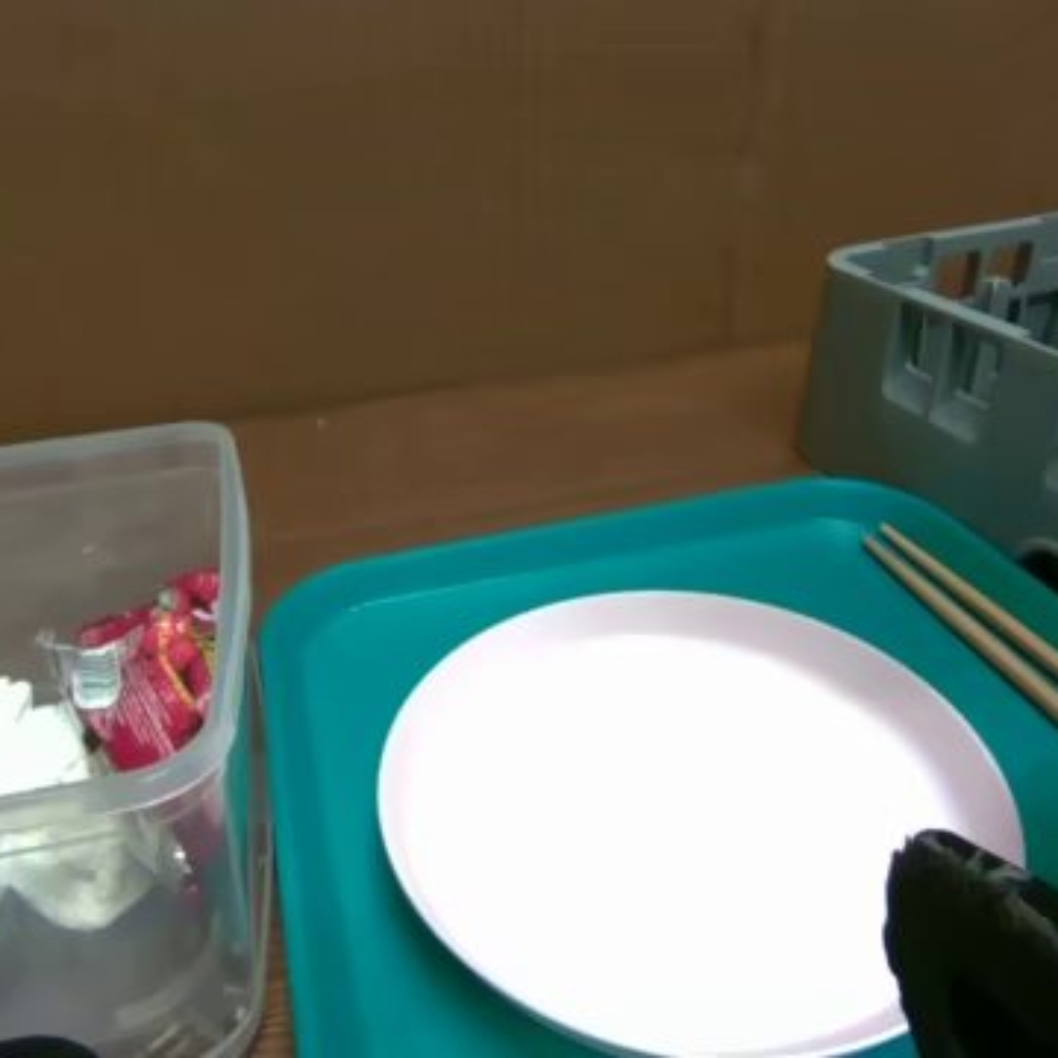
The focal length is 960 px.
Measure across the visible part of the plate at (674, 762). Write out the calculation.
Actual size ~ 18.0 cm
Edges: (383, 822), (1018, 822)
Apparent size = 1018 - 383 = 635 px
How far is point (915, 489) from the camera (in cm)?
43.3
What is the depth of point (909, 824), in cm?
28.2
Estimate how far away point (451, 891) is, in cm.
27.2
